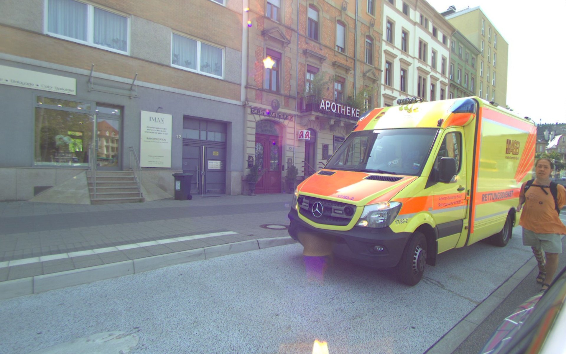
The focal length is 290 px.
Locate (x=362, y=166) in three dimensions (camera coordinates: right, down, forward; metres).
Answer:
(1.26, -0.10, 4.45)

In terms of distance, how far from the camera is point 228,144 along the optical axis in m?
15.0

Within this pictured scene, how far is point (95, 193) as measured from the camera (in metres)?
9.47

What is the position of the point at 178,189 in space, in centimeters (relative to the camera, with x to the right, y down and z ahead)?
(-399, 62, 1162)

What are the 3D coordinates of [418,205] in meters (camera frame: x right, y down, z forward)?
(1.81, 0.40, 3.80)

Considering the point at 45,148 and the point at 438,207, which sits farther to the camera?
the point at 45,148

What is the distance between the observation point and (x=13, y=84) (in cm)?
936

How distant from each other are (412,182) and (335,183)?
996 millimetres

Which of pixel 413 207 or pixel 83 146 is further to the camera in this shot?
pixel 83 146

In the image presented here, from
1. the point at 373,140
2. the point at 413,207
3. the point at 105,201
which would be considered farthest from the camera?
the point at 105,201

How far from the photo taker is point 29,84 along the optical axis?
963 cm

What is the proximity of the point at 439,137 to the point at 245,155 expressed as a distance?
1159 cm

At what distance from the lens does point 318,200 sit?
408cm

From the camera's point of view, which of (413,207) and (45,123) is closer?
(413,207)

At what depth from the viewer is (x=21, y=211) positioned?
24.6 feet

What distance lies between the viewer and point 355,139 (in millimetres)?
5262

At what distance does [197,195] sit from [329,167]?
9749mm

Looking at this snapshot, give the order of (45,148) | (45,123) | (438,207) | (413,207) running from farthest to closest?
(45,148)
(45,123)
(438,207)
(413,207)

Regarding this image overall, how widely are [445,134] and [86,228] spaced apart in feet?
23.3

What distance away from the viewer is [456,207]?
4.37m

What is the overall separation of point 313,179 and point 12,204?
30.4 feet

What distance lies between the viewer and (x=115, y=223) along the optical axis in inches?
258

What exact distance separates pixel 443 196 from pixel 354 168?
50.1 inches
